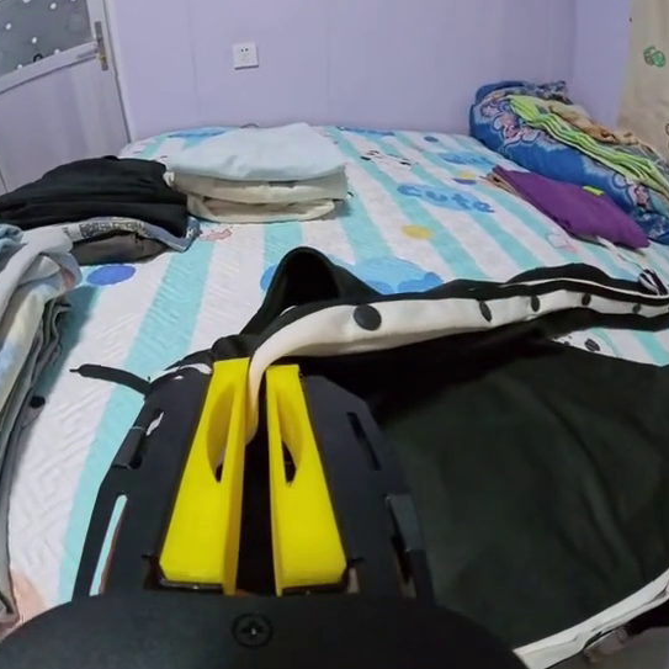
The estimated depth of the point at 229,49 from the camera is 136 cm.
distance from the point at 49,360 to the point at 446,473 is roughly 49 cm
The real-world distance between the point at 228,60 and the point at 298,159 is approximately 132 cm.
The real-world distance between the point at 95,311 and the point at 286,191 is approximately 44 cm.
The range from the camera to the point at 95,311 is 44 cm.
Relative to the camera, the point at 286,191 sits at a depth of 68 cm.
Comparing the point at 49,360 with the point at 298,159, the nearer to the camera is the point at 49,360.
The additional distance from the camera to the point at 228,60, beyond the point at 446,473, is 109 cm.
